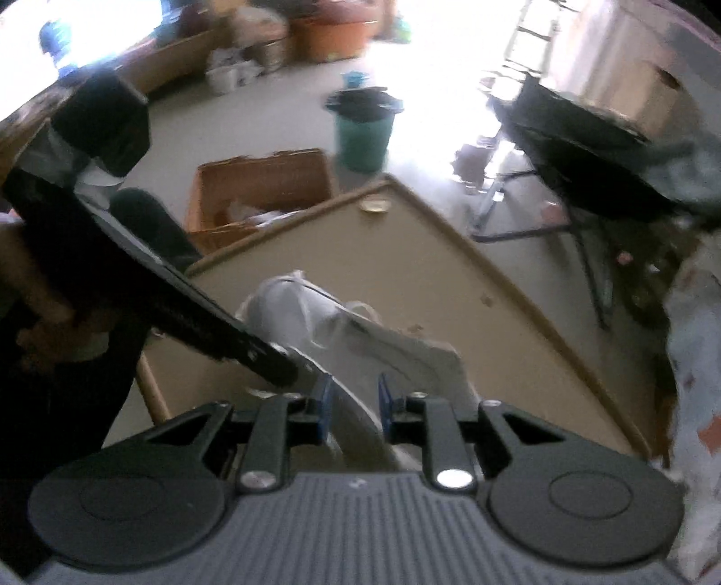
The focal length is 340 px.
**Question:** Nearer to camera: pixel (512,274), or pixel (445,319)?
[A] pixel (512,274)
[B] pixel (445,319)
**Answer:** B

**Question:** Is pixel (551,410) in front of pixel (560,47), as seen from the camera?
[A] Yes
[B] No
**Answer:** A

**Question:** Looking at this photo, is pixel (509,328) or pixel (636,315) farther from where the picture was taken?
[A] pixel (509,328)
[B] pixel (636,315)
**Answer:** B

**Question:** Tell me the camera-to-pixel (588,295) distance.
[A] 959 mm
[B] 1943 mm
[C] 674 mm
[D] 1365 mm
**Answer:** A

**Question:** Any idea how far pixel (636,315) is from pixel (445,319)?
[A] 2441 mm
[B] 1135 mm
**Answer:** B

